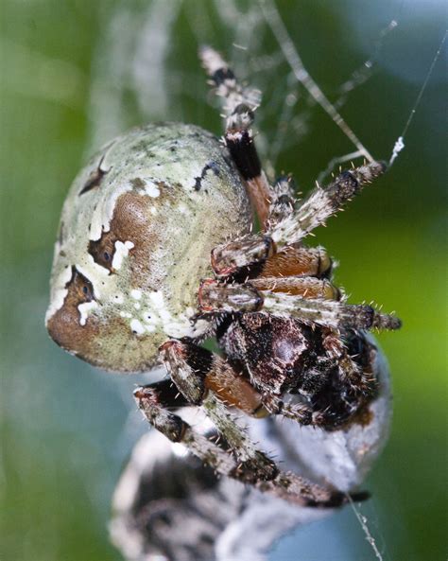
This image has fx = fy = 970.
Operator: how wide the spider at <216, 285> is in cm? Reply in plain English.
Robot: I'd estimate 1.7 centimeters.
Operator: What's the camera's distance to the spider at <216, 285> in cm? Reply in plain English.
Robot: It's about 4.6 centimeters away.
